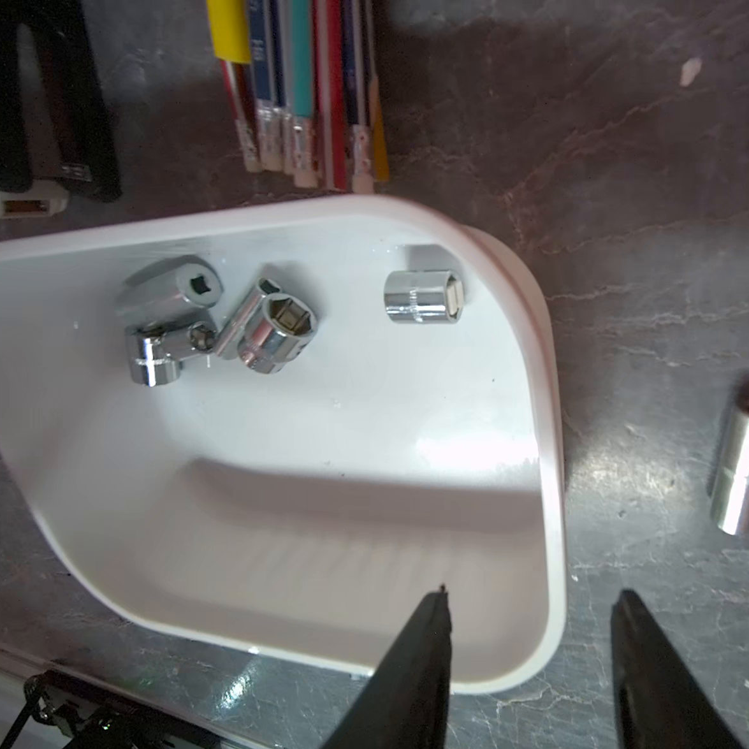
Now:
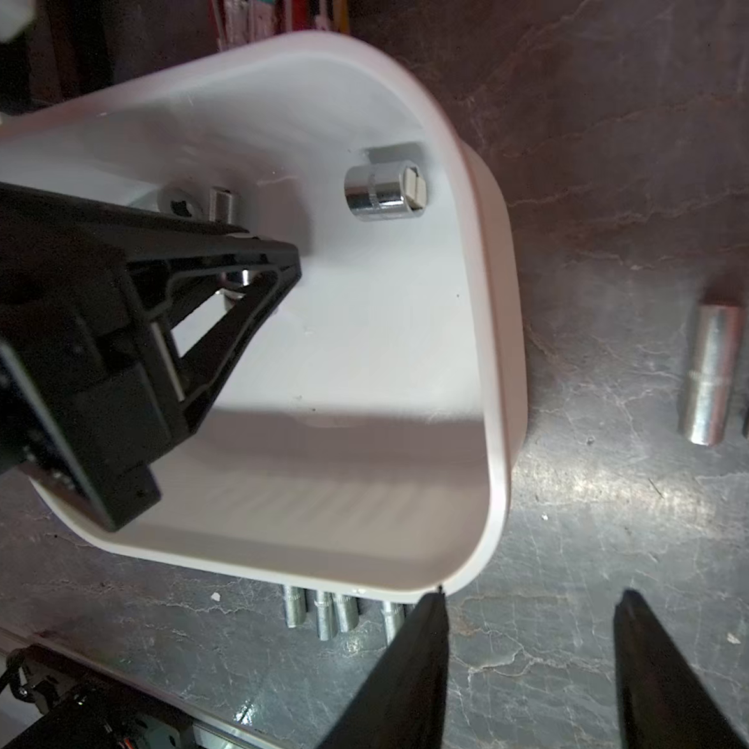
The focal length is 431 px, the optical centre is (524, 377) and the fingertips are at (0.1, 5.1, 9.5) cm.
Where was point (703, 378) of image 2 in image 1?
[737, 477]
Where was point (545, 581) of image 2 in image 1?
[573, 632]
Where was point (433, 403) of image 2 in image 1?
[470, 476]
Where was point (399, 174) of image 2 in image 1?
[441, 286]
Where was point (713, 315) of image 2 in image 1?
out of view
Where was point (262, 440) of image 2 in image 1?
[290, 498]
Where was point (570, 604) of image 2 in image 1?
[597, 652]
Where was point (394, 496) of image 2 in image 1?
[433, 560]
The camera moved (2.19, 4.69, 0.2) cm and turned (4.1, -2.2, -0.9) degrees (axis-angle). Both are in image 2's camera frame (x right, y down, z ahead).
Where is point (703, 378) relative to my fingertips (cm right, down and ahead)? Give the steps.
In image 1: (737, 477)
Lens distortion: small
With the camera's turn undone = (737, 477) rotated by (-4.1, 2.2, 0.9) degrees = (761, 516)
Parallax in y = 516 - 378 = 138 px
Pixels from centre = 516 - 377 = 139 px
Depth = (focal length * move down - pixels from centre * move ahead) / parallax = (431 * 4.69 - 139 * 0.2) / 138 = (2021.39 - 27.8) / 138 = 1993.59 / 138 = 14.4 cm
Right of the camera = (x - centre x) * depth / focal length = (703 - 524) * 14.4 / 431 = 6.0 cm
Down from the camera = (y - centre y) * depth / focal length = (378 - 377) * 14.4 / 431 = 0.0 cm
Offset = (right, down, depth) - fingertips = (6.0, 0.0, 14.4) - (0.1, 5.1, 9.5) = (5.9, -5.1, 4.9) cm
Would closing now pinch that exact spot? no
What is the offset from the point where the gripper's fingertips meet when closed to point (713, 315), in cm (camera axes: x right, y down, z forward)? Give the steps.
In image 1: out of view, so can't triangulate
Depth by eye ≈ 14.5 cm
Right of the camera ≈ 6.4 cm
Down from the camera ≈ -1.9 cm
Offset = (right, down, depth) - fingertips = (6.4, -1.9, 14.5) - (0.1, 5.1, 9.5) = (6.3, -7.0, 5.0) cm
Would closing now pinch that exact spot? no
